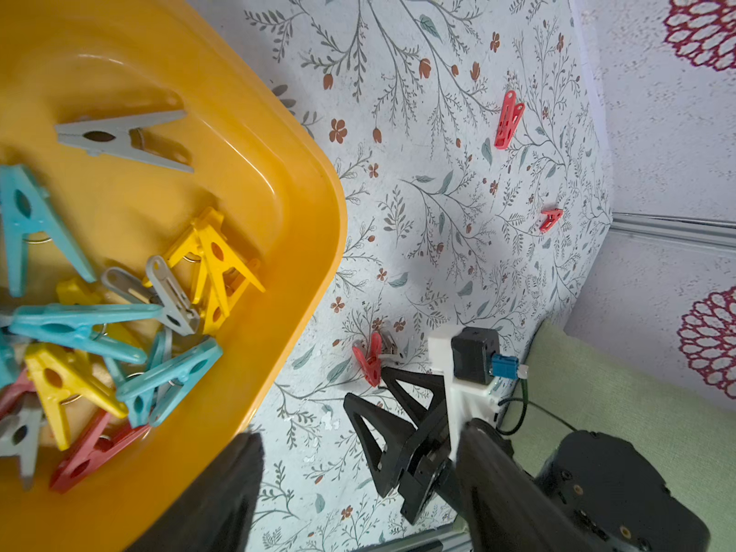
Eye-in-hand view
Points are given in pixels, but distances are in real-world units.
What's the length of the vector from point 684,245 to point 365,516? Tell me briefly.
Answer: approx 82.6 cm
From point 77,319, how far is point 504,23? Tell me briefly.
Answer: I get 43.0 cm.
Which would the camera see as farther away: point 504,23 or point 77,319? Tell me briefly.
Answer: Farther: point 504,23
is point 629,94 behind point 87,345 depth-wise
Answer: yes
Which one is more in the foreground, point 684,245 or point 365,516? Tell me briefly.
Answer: Point 365,516, by the look of it.
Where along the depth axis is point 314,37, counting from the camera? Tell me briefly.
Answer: Its depth is about 20.9 cm.
